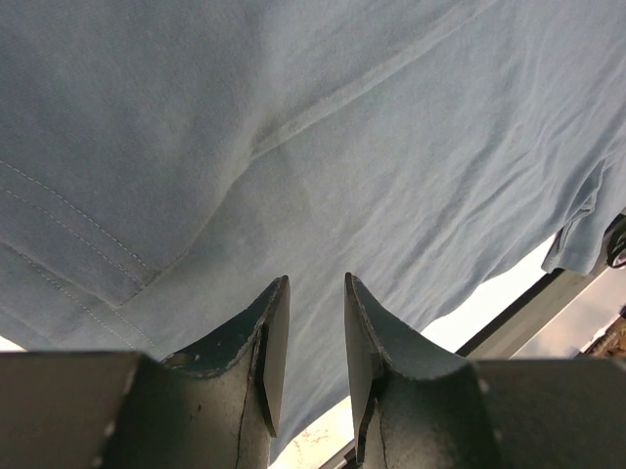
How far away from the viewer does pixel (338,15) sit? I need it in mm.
135 mm
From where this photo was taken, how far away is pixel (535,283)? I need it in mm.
445 mm
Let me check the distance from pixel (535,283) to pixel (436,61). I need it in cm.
36.4 cm
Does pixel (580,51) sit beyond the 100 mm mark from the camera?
yes
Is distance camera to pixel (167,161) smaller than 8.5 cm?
no
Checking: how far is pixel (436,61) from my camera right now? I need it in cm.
17.3 cm
